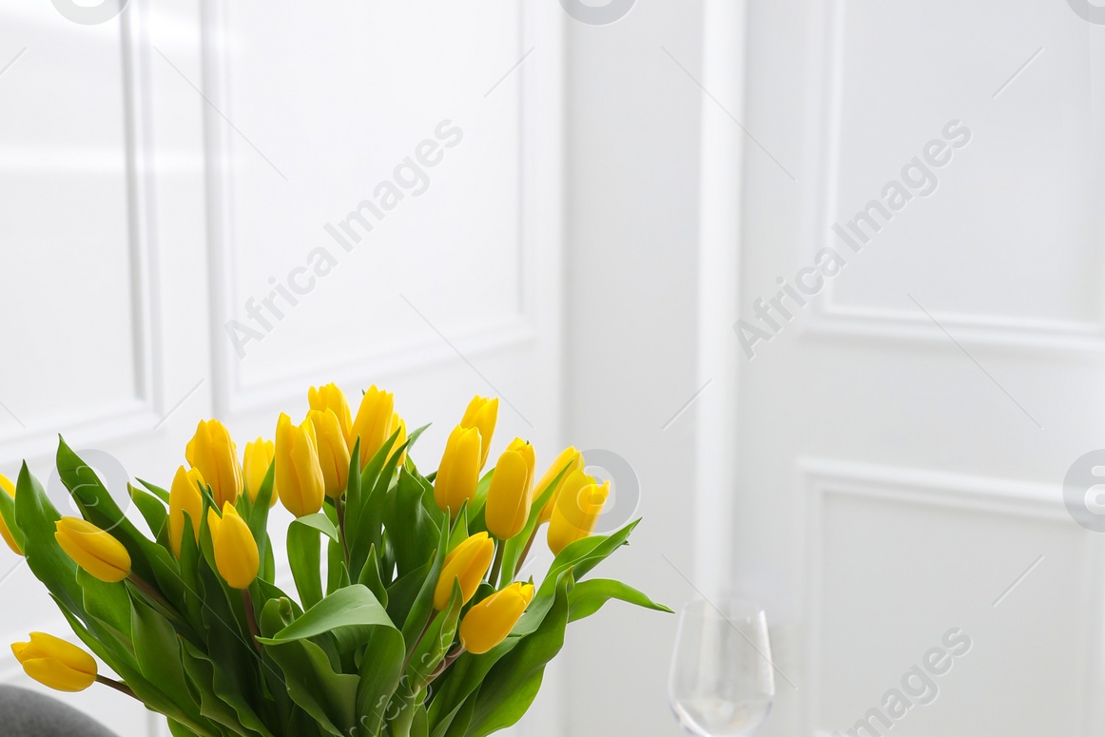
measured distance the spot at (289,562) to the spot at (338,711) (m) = 0.1
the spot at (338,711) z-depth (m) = 1.6
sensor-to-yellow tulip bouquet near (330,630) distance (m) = 1.5
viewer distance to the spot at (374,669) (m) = 1.6
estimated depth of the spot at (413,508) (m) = 1.6
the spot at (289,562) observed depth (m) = 1.7
